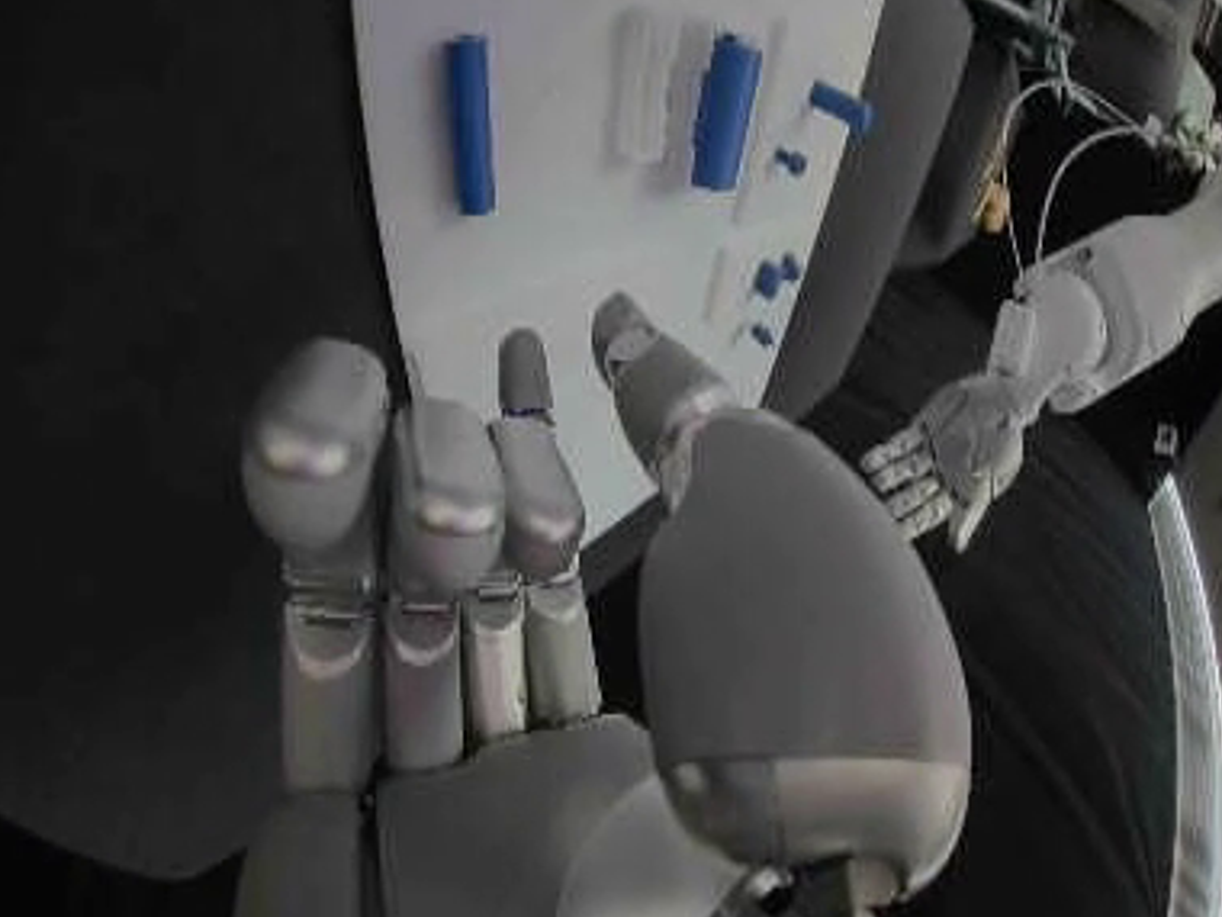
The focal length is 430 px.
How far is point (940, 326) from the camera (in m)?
1.833
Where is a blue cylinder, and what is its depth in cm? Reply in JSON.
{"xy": [464, 56], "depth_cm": 10.9}
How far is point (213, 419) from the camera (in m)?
0.128
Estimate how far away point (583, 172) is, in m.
0.180
